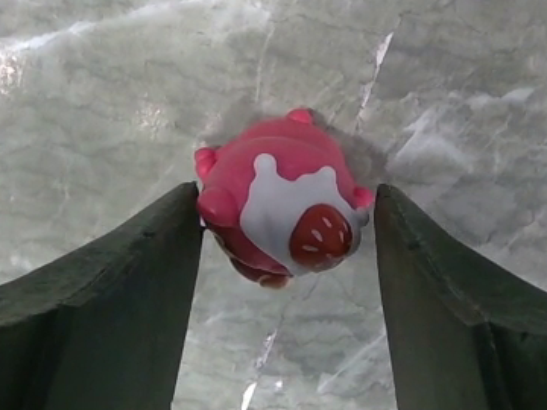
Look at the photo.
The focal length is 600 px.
Q: Could you estimate how far the pink bear sweet at (284, 205) is from the fingertips of the gripper?
A: Approximately 6 millimeters
